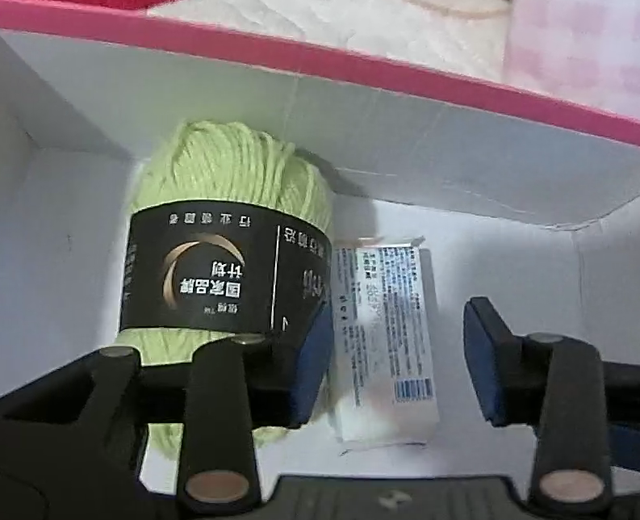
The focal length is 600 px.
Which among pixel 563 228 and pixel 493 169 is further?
pixel 563 228

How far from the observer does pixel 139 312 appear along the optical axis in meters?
0.190

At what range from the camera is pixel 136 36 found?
16.9cm

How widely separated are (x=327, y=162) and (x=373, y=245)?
40 millimetres

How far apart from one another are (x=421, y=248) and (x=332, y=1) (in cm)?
13.7

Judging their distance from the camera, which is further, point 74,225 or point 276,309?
point 74,225

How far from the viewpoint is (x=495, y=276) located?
0.280 metres

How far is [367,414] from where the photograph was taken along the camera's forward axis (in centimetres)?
23.4

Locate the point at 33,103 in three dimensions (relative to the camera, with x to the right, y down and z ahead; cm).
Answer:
(-11.1, -5.6, 20.8)

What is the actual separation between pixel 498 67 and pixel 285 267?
0.189 meters

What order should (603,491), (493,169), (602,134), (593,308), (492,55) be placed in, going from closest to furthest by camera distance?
(603,491)
(602,134)
(493,169)
(593,308)
(492,55)

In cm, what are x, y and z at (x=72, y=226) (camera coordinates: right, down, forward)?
(-10.8, -1.2, 24.8)

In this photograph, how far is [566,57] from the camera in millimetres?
253

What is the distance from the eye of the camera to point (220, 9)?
285 millimetres

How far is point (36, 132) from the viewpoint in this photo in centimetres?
23.5

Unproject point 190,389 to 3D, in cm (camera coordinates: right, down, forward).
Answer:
(-2.0, 2.0, 9.1)

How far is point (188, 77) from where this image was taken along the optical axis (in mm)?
186

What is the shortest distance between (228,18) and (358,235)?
0.127 meters

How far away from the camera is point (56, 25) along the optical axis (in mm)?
165

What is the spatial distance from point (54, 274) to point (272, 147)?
114 mm

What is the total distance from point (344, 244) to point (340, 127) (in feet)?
0.182

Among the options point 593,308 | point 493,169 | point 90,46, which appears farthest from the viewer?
point 593,308
